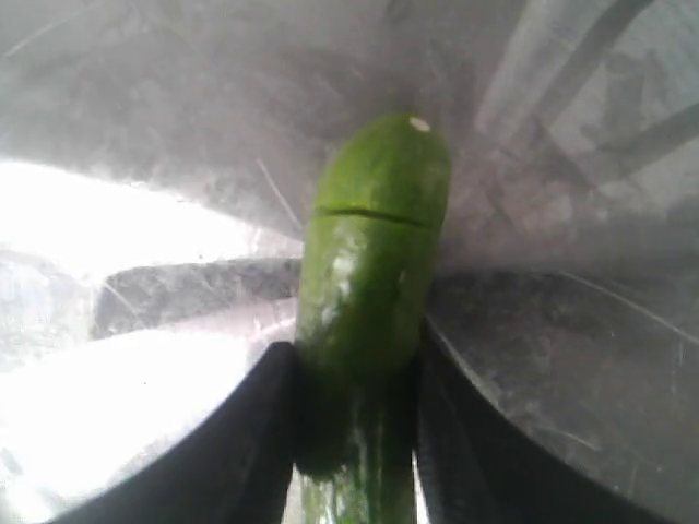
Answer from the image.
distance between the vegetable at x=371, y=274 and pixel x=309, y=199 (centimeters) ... 3
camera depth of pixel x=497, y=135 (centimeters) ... 11
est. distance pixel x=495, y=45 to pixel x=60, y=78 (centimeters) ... 9
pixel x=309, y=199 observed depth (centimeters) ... 12
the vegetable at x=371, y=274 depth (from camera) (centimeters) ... 10
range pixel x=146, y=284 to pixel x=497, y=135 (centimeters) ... 8
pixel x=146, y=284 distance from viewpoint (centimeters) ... 12
